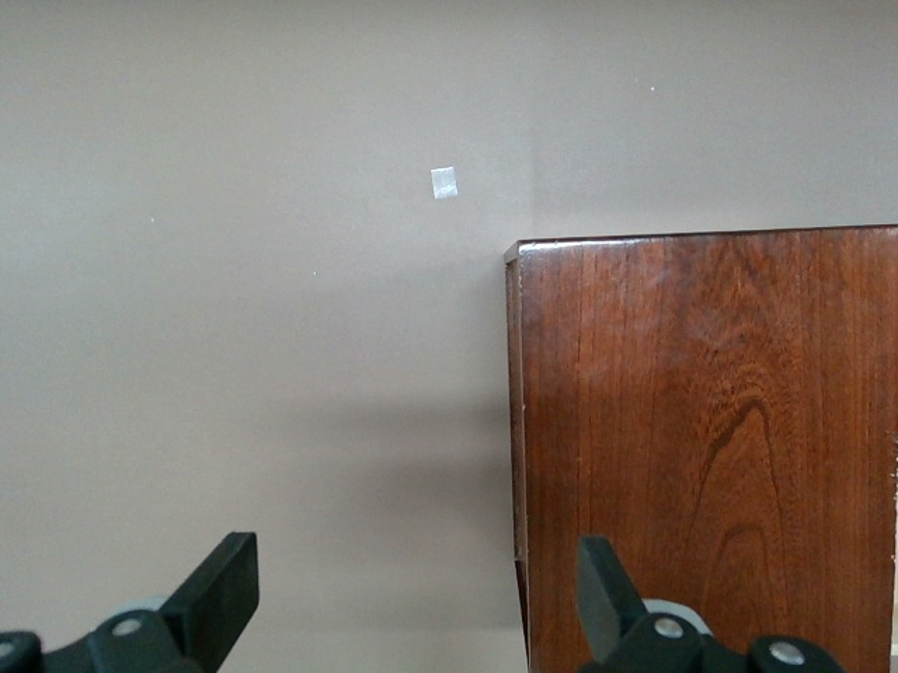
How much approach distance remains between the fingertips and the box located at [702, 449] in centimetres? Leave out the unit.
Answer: 20.3
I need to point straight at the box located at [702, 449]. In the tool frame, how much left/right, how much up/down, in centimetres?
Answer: right 18.0, down 2.9
